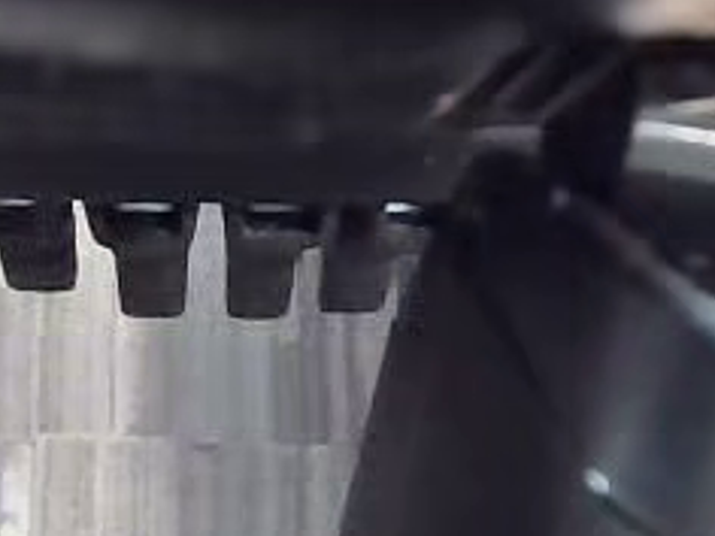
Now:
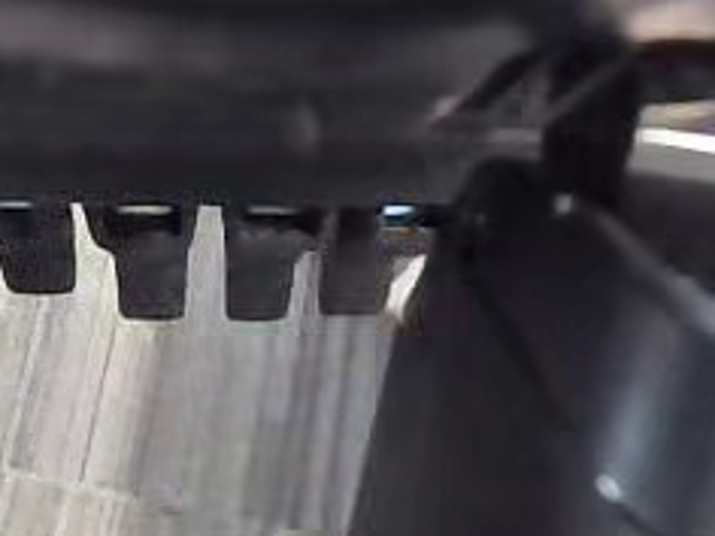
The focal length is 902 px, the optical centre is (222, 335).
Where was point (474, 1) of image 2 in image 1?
on the gripper
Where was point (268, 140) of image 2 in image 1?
on the gripper
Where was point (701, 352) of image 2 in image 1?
on the gripper
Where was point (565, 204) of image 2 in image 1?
on the gripper
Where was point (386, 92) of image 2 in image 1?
on the gripper
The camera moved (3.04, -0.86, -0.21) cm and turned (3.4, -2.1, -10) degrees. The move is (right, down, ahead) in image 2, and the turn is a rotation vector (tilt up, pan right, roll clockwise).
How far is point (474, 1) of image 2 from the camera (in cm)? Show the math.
Match in image 1: it moves with the camera, so can't triangulate
Depth by eye ≈ 5.1 cm
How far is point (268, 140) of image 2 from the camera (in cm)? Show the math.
Match in image 1: it moves with the camera, so can't triangulate
Depth by eye ≈ 6.5 cm
